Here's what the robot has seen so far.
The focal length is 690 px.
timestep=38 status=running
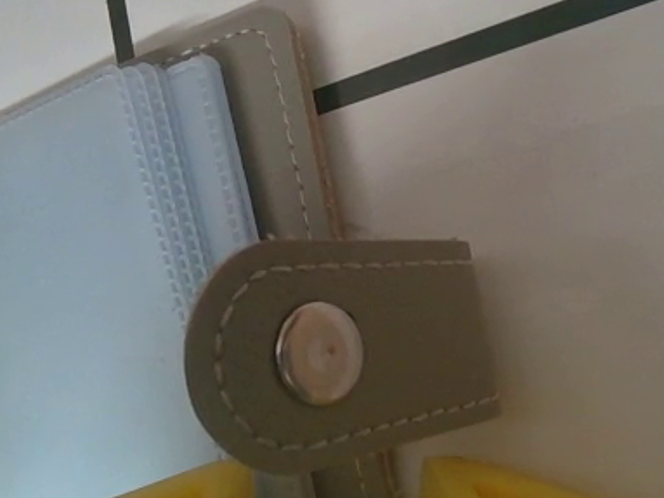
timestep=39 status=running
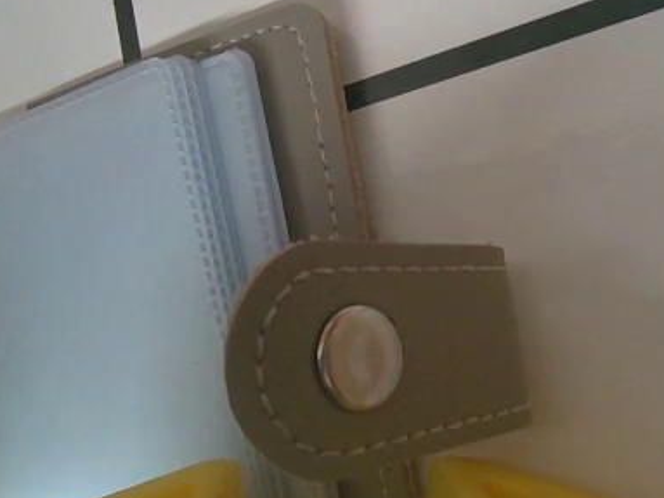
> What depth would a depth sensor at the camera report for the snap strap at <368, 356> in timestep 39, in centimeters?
6.3 cm
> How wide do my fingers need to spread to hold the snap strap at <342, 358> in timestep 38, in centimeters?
2.1 cm
